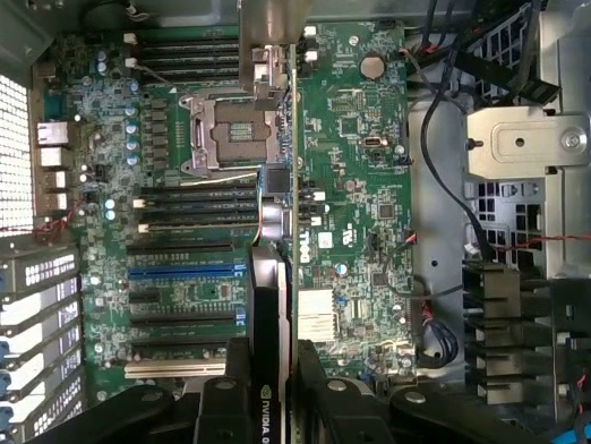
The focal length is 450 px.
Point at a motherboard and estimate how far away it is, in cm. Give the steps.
Pixel: (166, 173)
Edge pixels: (64, 217), (409, 203)
Apparent size = sqrt((409 - 64)^2 + (217 - 203)^2) = 345 px
Real size ≈ 29.0 cm
Distance = focal length * real size / apparent size = 450 * 29.0 / 345 = 37.8 cm
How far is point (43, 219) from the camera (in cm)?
35.4
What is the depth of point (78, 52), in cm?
37.7
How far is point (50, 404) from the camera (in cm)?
31.4
